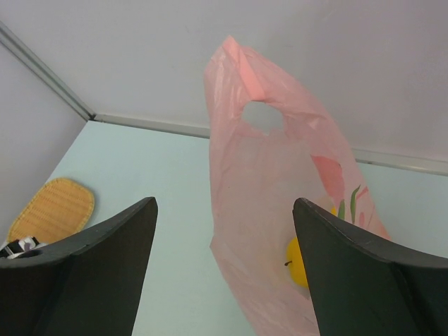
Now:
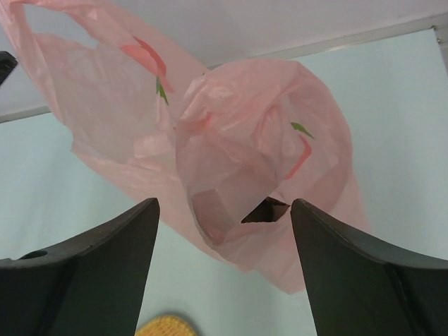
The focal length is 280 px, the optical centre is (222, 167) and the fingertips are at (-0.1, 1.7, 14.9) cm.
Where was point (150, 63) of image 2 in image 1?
[334, 181]
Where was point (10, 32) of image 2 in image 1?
[229, 125]
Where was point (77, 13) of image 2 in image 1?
[298, 119]
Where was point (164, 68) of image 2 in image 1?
[344, 190]
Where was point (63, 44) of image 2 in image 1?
[249, 133]
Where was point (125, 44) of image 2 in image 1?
[321, 155]
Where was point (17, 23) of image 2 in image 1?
[238, 119]
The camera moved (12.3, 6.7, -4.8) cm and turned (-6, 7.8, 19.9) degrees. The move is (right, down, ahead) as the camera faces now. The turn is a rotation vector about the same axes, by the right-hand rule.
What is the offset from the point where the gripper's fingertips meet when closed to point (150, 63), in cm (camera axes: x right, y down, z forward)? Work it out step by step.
Same point in image 1: (334, 181)
Lens distortion: small
Without the rotation = (334, 181) rotated by (6, -7.8, -19.9) degrees = (286, 121)
Parallax in x = 286 − 150 = 136 px
Pixels from centre = 286 − 222 = 64 px
Depth = (focal length × move right − pixels from centre × move ahead) ÷ parallax = (280 × 12.3 − 64 × (-4.8)) ÷ 136 = (3444 − (-307.2)) ÷ 136 = 3751.2 ÷ 136 = 27.6 cm
Right of the camera = (x − centre x) × depth ÷ focal length = (150 − 222) × 27.6 ÷ 280 = -7.1 cm
Down from the camera = (y − centre y) × depth ÷ focal length = (63 − 167) × 27.6 ÷ 280 = -10.3 cm
Offset = (right, down, depth) − fingertips = (-7.1, -10.3, 27.6) − (-0.1, 1.7, 14.9) = (-7.0, -12.0, 12.7) cm
Would the fingertips close on that exact spot? no
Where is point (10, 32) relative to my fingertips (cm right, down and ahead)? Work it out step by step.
Same point in image 1: (229, 125)
Lens distortion: small
Without the rotation = (229, 125) rotated by (6, -7.8, -19.9) degrees = (171, 101)
Parallax in x = 171 − 10 = 161 px
Pixels from centre = 171 − 222 = -51 px
Depth = (focal length × move right − pixels from centre × move ahead) ÷ parallax = (280 × 12.3 − (-51) × (-4.8)) ÷ 161 = (3444 − 244.8) ÷ 161 = 3199.2 ÷ 161 = 19.9 cm
Right of the camera ≈ -14.9 cm
Down from the camera ≈ -9.5 cm
Offset = (right, down, depth) − fingertips = (-14.9, -9.5, 19.9) − (-0.1, 1.7, 14.9) = (-14.8, -11.2, 5.0) cm
Would the fingertips close on that exact spot? no
